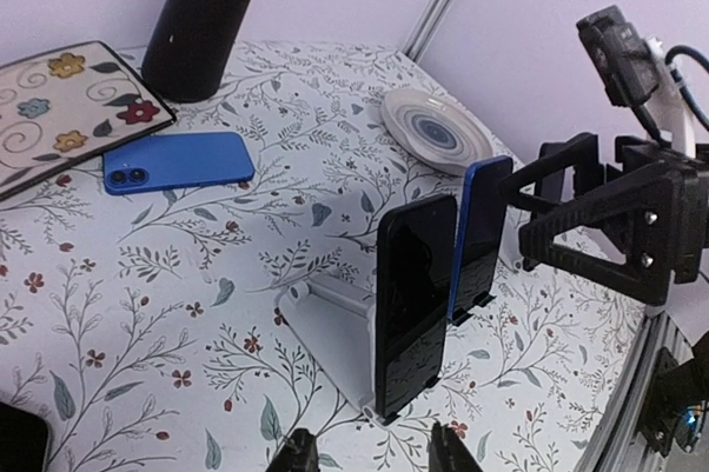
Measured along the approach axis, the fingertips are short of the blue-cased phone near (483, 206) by 9.4 inches.
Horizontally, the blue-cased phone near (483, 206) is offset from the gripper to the right.
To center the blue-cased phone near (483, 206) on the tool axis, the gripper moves 3.5 inches right and 1.0 inches down.
